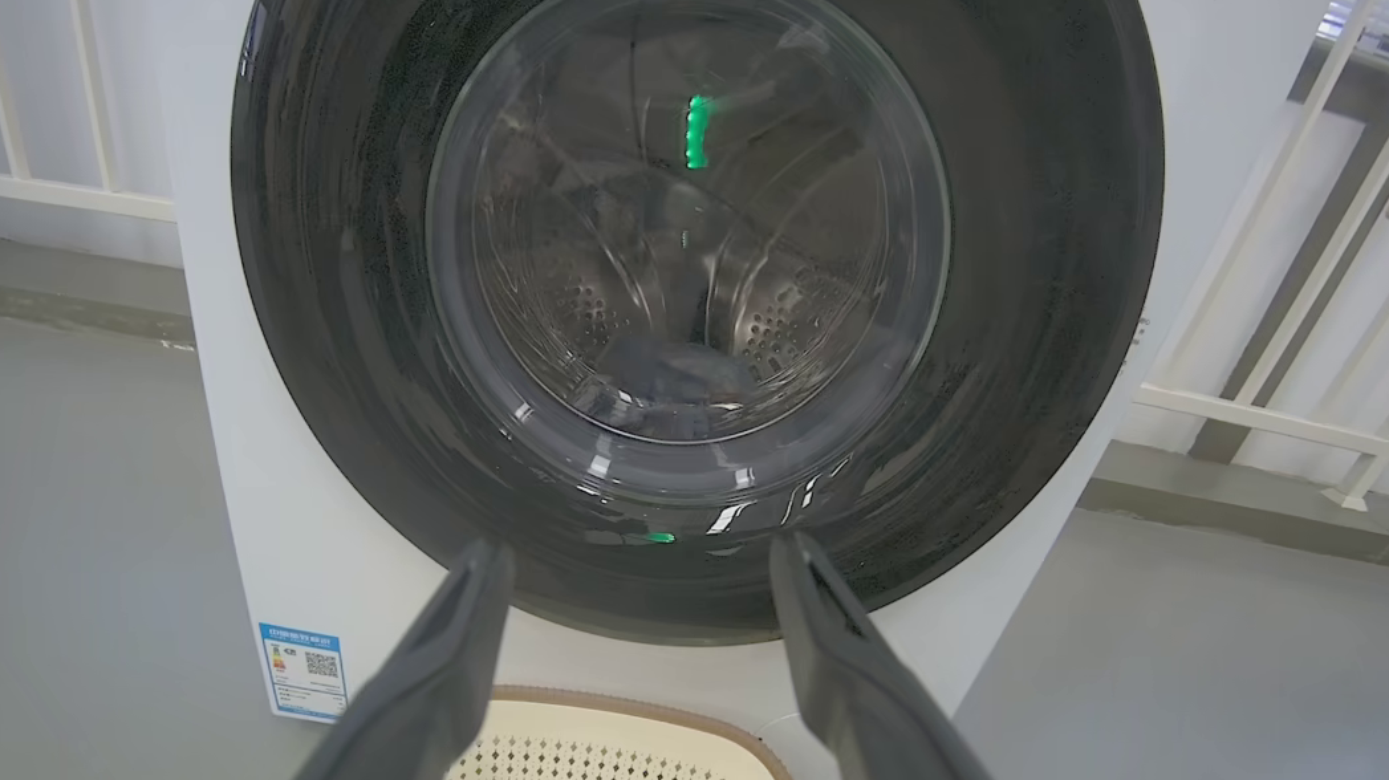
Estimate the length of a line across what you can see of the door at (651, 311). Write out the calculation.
Physical size ≈ 44.6 cm
Edges: (255, 311), (1140, 311)
Size in the image = 1140 - 255 = 885 px
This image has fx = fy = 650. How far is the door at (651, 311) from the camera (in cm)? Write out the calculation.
Depth = focal length × physical size / size in the image = 650 × 44.6 / 885 = 32.8 cm
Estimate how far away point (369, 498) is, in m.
0.399
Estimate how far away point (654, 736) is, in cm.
49.3
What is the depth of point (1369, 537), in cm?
114.2
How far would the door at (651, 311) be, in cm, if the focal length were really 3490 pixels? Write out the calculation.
Depth = focal length × physical size / size in the image = 3490 × 44.6 / 885 = 175.9 cm
